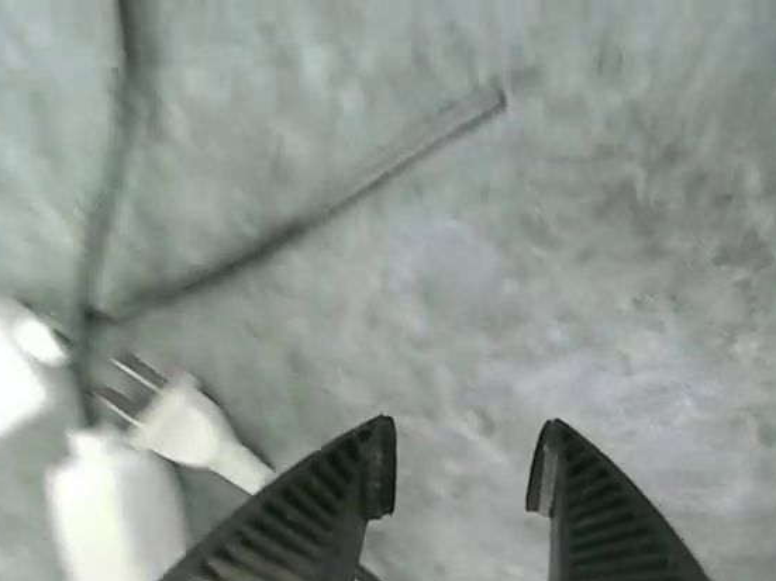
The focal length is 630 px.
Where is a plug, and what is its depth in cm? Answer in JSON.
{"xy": [196, 426], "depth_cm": 17.7}
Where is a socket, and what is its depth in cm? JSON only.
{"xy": [103, 540], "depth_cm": 16.6}
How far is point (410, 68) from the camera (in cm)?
15.0
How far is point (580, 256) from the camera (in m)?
0.17
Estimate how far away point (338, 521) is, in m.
0.10
